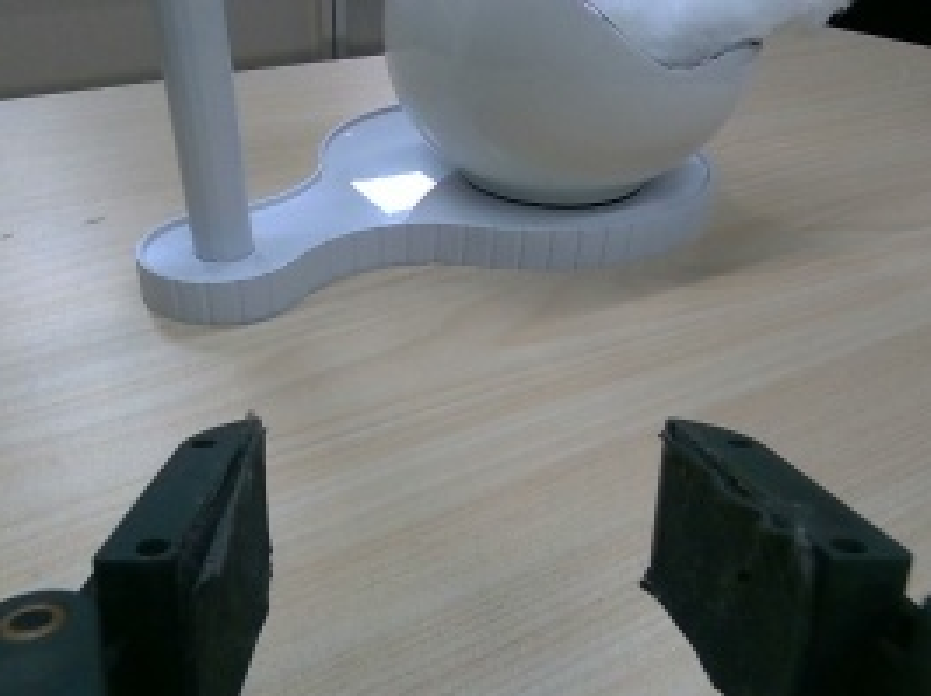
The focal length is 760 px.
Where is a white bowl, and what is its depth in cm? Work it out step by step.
Pixel: (544, 106)
Endpoints: (400, 103), (733, 103)
Apparent span = 733 − 400 = 333 px
Physical span ≈ 11.3 cm
Distance = focal length × physical span / apparent span = 760 × 11.3 / 333 = 25.8 cm
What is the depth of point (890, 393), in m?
0.215
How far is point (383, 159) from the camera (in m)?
0.317
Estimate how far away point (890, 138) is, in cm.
39.8
